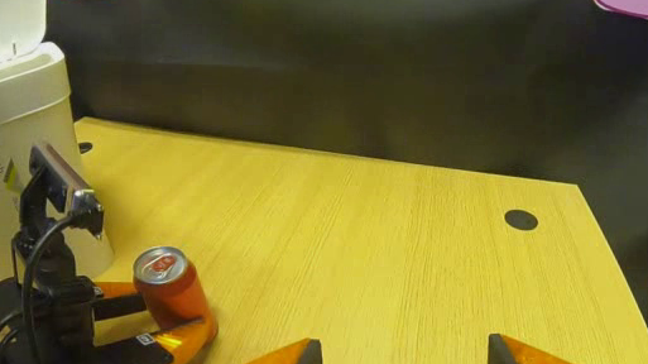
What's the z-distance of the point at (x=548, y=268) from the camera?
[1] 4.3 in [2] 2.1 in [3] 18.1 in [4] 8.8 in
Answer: 3
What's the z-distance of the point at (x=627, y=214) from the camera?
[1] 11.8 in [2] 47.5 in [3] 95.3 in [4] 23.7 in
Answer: 4
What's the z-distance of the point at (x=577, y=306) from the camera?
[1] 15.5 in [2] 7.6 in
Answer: 1
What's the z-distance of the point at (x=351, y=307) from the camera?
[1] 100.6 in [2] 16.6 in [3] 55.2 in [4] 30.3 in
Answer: 2
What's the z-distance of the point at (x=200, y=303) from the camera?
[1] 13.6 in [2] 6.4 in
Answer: 1
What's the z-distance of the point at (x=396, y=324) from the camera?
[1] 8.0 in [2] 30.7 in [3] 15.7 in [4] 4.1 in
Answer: 3
